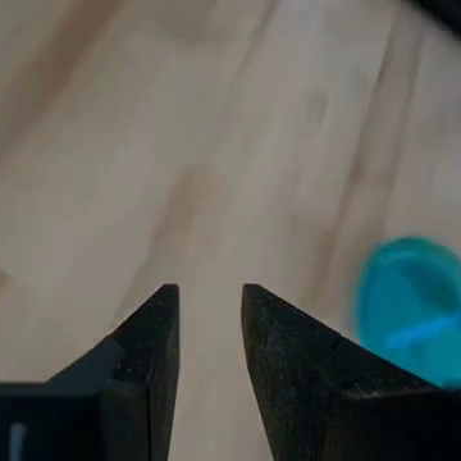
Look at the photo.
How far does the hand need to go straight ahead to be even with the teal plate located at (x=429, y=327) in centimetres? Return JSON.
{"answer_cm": 21.5}
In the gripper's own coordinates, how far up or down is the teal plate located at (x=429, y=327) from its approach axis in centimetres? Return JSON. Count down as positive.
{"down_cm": 14.3}
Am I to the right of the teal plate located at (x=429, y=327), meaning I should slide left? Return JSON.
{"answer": false}
